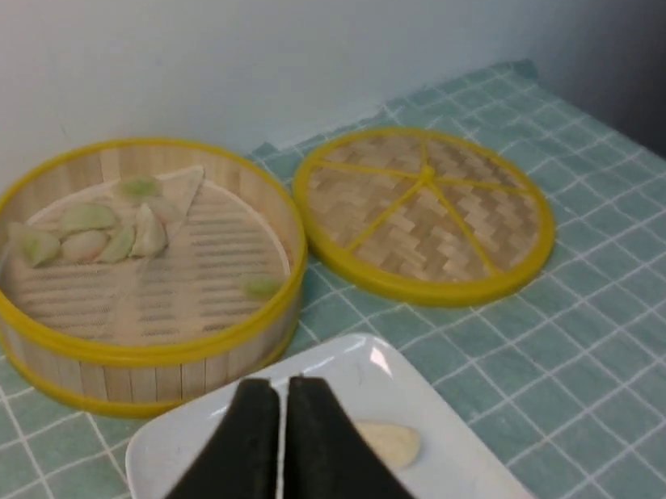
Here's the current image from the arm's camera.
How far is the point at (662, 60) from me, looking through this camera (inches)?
51.7 inches.
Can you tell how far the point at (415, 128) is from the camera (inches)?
32.2 inches.
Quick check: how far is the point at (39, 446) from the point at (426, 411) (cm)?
27.7 centimeters.
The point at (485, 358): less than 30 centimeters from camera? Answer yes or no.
No.
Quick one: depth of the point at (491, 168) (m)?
0.770 meters.
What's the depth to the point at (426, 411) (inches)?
21.3 inches.
